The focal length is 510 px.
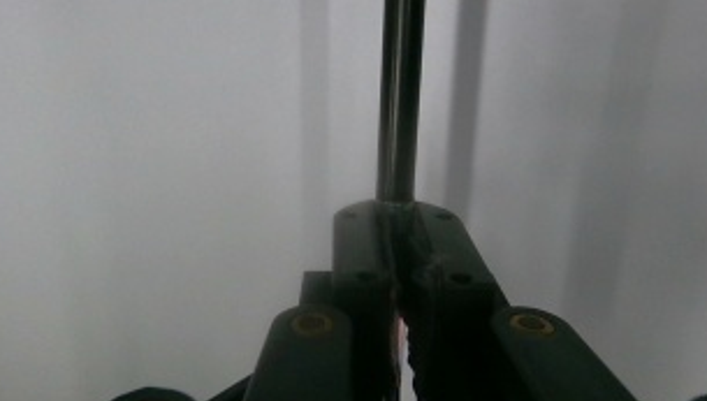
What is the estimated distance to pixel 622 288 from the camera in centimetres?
15.6

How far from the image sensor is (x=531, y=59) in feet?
0.47

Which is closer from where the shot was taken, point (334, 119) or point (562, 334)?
point (562, 334)

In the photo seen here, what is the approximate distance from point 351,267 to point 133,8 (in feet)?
0.39

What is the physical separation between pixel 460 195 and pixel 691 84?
0.07 m

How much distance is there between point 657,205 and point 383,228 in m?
0.10

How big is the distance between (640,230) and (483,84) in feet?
0.21

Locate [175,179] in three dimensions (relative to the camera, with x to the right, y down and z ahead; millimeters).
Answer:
(-57, -7, 161)

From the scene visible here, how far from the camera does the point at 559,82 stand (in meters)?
0.14

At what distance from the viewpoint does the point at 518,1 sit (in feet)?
0.47

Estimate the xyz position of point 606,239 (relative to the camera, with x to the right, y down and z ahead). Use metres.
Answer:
(0.076, 0.012, 0.153)

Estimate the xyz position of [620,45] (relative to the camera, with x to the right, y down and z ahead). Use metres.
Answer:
(0.074, -0.043, 0.142)

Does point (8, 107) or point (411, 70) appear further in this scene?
point (8, 107)

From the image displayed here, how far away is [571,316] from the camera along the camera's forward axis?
0.522 ft

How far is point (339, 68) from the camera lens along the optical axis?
0.15 metres

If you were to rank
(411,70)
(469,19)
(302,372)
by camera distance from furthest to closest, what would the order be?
(469,19) → (411,70) → (302,372)

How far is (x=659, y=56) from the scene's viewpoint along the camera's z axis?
0.14 meters

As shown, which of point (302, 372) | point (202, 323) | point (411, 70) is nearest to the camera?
point (302, 372)

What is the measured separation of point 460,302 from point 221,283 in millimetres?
112

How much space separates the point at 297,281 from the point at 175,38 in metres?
0.08

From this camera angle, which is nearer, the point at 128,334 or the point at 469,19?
the point at 469,19

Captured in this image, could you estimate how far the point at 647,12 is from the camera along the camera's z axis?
0.459ft

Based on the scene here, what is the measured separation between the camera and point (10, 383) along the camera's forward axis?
0.602 ft
